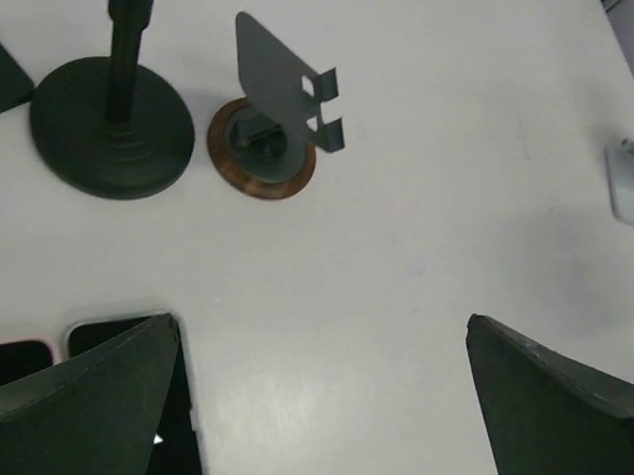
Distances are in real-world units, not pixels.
Q: Point column 142, row 125 is how far from point column 281, row 3? Reply in plain English.
A: Point column 142, row 125 lies at a distance from point column 281, row 3 of about 21.2 centimeters.
Q: From the camera's viewpoint, is point column 281, row 3 closer in than point column 142, row 125?
A: No.
Q: Tell me: point column 467, row 228 or point column 303, row 288, which is nearer the camera? Reply in plain English.
A: Depth-wise, of point column 467, row 228 and point column 303, row 288, the nearer is point column 303, row 288.
Q: Calculate the distance from point column 303, row 288 to point column 630, row 308. Reply in plain English.
A: Point column 303, row 288 and point column 630, row 308 sit about 40.3 centimeters from each other.
Q: Give me the depth of point column 630, row 308. Reply in plain English.
A: The range from the camera to point column 630, row 308 is 54.5 centimeters.
Q: Which would the camera see as farther away: point column 543, row 38 or point column 286, row 297? Reply in plain English.
A: Of the two, point column 543, row 38 and point column 286, row 297, the farther is point column 543, row 38.
